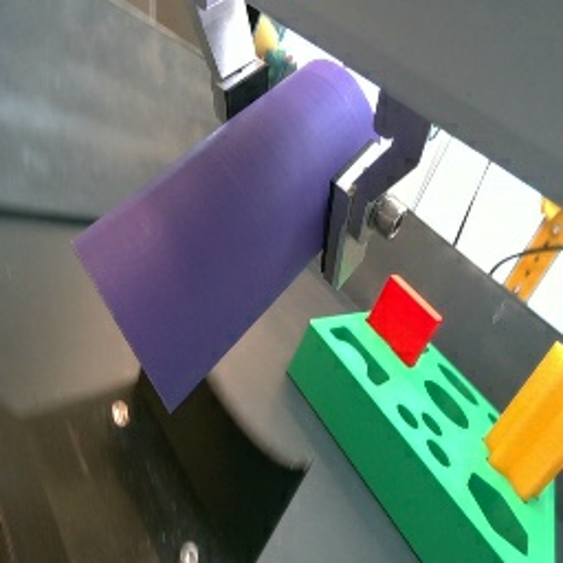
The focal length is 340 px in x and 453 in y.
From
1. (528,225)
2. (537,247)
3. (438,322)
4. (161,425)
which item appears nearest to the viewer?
(161,425)

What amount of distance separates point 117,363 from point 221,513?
0.372 feet

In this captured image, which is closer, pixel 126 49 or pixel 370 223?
pixel 370 223

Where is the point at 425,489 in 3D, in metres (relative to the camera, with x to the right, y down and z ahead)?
(0.116, 0.121, 0.264)

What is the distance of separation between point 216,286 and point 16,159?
0.297 metres

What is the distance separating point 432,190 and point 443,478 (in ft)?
1.780

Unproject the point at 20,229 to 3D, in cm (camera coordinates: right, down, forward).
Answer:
(-21.6, -3.3, 28.8)

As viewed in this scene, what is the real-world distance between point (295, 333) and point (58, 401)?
0.260 meters

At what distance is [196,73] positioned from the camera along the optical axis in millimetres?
497

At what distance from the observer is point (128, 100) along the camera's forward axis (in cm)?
39.7

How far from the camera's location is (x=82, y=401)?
205 mm

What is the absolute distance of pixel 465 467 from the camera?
0.290 metres

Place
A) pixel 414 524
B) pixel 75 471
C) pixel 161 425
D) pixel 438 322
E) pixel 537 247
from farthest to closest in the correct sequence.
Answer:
pixel 537 247, pixel 438 322, pixel 414 524, pixel 161 425, pixel 75 471

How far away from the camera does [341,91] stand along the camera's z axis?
0.127m

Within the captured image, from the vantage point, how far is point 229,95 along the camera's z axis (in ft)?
0.445

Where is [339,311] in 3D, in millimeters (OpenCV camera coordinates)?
(100, 35, 533)

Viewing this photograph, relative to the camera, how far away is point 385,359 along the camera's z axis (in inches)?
14.25

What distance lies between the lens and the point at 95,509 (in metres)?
0.169

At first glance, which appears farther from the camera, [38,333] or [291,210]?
[38,333]

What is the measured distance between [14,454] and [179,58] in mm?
432

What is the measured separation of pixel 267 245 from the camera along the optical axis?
0.110 meters

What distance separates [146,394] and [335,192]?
17.6 cm

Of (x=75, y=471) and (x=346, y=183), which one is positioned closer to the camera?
(x=346, y=183)
